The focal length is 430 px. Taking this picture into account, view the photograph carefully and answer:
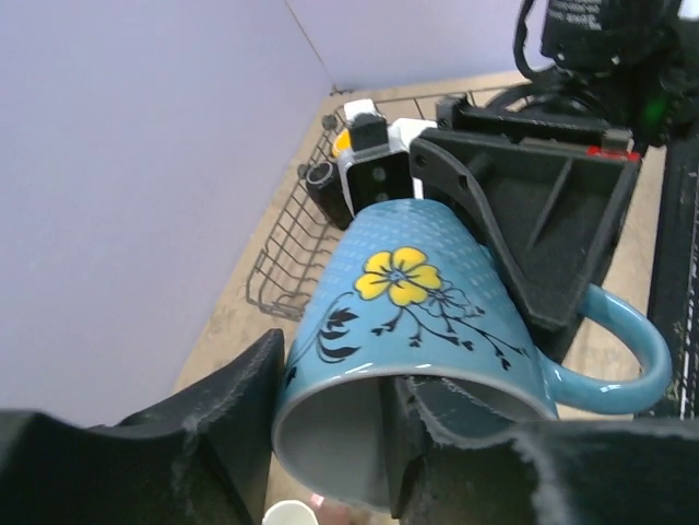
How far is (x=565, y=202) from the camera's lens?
17.3 cm

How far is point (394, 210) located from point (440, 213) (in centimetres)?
1.8

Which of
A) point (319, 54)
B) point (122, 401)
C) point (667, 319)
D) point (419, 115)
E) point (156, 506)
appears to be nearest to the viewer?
point (156, 506)

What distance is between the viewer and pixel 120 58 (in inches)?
25.69

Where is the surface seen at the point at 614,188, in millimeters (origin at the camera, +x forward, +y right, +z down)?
(167, 103, -31)

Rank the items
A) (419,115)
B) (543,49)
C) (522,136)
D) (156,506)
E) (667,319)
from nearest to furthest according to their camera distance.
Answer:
(156,506) → (522,136) → (543,49) → (667,319) → (419,115)

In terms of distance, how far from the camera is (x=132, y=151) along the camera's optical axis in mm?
685

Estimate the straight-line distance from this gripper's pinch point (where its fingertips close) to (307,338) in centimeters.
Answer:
2.4

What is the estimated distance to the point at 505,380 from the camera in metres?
0.10

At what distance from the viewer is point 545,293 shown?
143mm

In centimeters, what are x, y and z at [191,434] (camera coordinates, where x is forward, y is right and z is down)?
(6.1, -2.4, 2.4)

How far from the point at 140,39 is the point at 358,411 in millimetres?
752

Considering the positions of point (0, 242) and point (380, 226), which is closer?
point (380, 226)

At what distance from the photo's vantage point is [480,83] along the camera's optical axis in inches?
32.24

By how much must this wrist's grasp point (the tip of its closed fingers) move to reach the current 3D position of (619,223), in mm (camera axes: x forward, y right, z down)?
(17, 112, -42)

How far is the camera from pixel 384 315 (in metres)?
0.12

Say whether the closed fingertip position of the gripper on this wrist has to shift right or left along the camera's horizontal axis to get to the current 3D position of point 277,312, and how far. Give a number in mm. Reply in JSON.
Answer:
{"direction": "left", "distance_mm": 128}

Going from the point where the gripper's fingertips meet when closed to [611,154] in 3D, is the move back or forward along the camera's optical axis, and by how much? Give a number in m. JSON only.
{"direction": "forward", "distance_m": 0.023}

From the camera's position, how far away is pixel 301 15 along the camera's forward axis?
921mm

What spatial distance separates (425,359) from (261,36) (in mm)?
936

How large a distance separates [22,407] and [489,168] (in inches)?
28.14

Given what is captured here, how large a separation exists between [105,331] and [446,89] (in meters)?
0.77

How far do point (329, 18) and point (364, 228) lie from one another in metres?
0.90

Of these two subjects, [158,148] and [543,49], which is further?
[158,148]

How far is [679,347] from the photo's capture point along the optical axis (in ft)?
1.53

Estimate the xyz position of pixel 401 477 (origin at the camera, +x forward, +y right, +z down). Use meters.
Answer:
(0.083, 0.009, 0.041)

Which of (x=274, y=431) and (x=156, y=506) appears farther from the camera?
(x=274, y=431)
